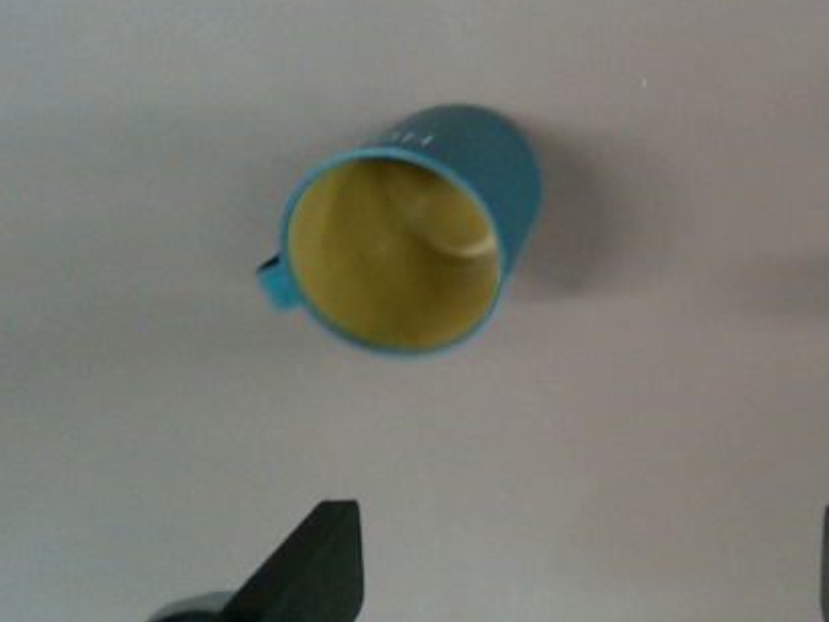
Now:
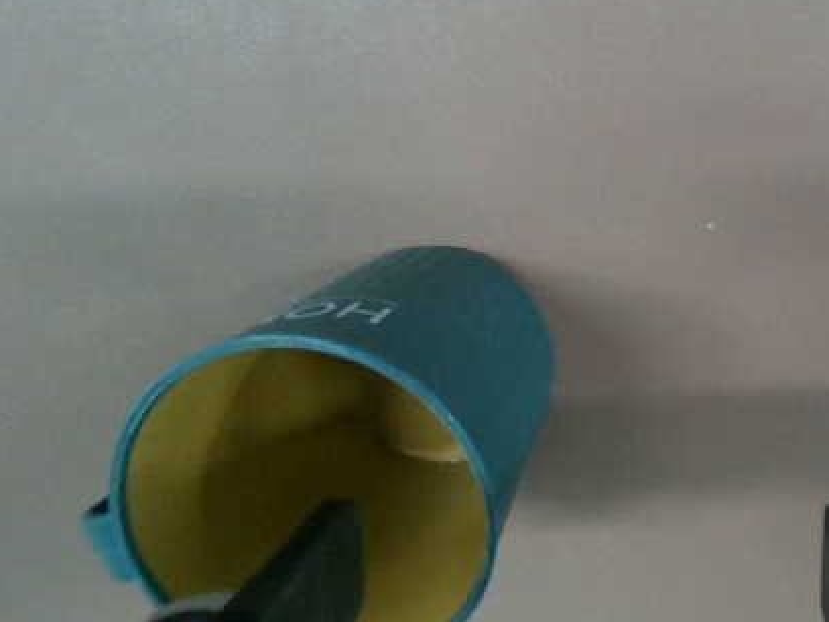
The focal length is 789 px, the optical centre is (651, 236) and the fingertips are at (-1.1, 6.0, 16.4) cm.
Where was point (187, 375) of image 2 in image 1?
[318, 174]
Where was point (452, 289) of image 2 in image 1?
[470, 129]
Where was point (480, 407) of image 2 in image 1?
[499, 201]
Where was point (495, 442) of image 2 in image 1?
[506, 222]
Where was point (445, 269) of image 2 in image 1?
[465, 118]
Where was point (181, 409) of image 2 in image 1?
[313, 201]
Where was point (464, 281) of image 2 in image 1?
[478, 125]
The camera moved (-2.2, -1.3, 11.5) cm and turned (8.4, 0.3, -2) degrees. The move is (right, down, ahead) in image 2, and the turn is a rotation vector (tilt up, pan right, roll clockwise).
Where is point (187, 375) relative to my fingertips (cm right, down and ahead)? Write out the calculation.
Match in image 1: (318, 174)
Lens distortion: small
Corrected for the turn = (318, 174) rotated by (-8.4, -0.3, 2) degrees = (314, 278)
Shift in x = 314 - 187 = 127 px
Pixels from centre = 314 - 651 = -337 px
Depth = (focal length × move right - pixels from centre × move ahead) / shift = (789 × (-2.2) - (-337) × 11.5) / 127 = (-1735.8 - (-3875.5)) / 127 = 2139.7 / 127 = 16.8 cm
Right of the camera = (x - centre x) × depth / focal length = (187 - 651) × 16.8 / 789 = -9.9 cm
Down from the camera = (y - centre y) × depth / focal length = (375 - 236) × 16.8 / 789 = 3.0 cm
Offset = (right, down, depth) - fingertips = (-9.9, 3.0, 16.8) - (-1.1, 6.0, 16.4) = (-8.8, -3.0, 0.4) cm
Would the fingertips close on that exact spot? no
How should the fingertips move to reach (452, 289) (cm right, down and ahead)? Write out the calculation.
Match in image 1: (470, 129)
Lens distortion: small
Corrected for the turn = (470, 129) rotated by (-8.4, -0.3, 2) degrees = (469, 239)
Shift in y = 239 - 289 = -50 px
Pixels from centre = 239 - 236 = 3 px
Depth = (focal length × move down - pixels from centre × move ahead) / shift = (789 × (-1.3) - 3 × 11.5) / (-50) = (-1025.7 - 34.5) / (-50) = -1060.2 / (-50) = 21.2 cm
Right of the camera = (x - centre x) × depth / focal length = (452 - 651) × 21.2 / 789 = -5.3 cm
Down from the camera = (y - centre y) × depth / focal length = (289 - 236) × 21.2 / 789 = 1.4 cm
Offset = (right, down, depth) - fingertips = (-5.3, 1.4, 21.2) - (-1.1, 6.0, 16.4) = (-4.2, -4.6, 4.8) cm
Would the fingertips close on that exact spot? no
